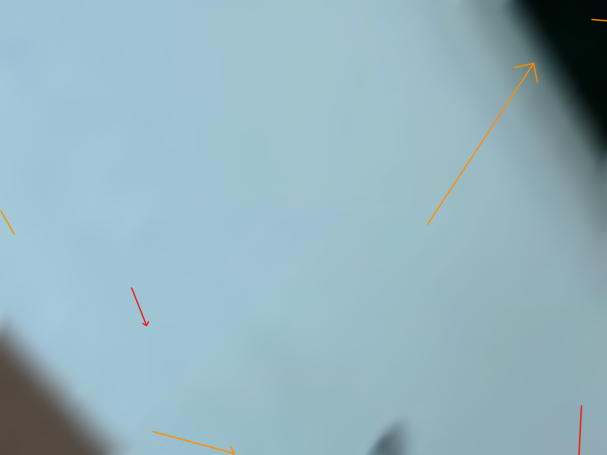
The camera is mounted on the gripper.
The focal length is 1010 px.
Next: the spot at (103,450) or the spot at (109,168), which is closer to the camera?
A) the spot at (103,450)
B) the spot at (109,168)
B
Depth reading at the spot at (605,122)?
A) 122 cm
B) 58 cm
B
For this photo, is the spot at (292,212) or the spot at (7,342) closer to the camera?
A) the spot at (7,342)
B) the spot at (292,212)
B
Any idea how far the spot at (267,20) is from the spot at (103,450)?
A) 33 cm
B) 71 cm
A
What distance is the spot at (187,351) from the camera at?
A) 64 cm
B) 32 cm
A
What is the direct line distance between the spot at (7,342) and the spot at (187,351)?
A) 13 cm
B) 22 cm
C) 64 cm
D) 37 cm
A
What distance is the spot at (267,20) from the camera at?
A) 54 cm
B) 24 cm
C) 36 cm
A
